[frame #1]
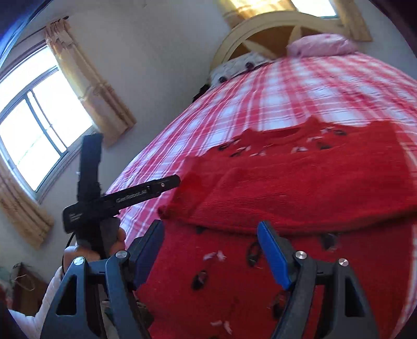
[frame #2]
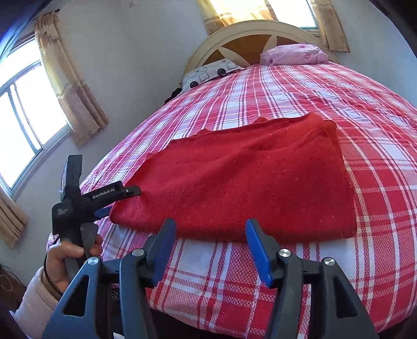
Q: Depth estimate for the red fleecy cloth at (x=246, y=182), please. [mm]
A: 197 millimeters
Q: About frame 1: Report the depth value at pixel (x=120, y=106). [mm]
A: 1261 millimeters
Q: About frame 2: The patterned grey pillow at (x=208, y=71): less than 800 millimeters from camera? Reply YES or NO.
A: NO
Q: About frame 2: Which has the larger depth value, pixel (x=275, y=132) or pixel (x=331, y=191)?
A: pixel (x=275, y=132)
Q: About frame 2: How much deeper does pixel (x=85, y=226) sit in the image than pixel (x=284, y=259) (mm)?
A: 73 millimeters
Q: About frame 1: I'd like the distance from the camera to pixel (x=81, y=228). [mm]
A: 120 millimeters
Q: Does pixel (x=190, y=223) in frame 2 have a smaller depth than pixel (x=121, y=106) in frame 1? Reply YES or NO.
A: YES
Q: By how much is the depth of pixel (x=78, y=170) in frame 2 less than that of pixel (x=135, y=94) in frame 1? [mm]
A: 1300 millimeters
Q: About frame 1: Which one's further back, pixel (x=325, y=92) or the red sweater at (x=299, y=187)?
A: pixel (x=325, y=92)
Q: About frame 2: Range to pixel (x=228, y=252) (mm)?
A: 156 millimeters
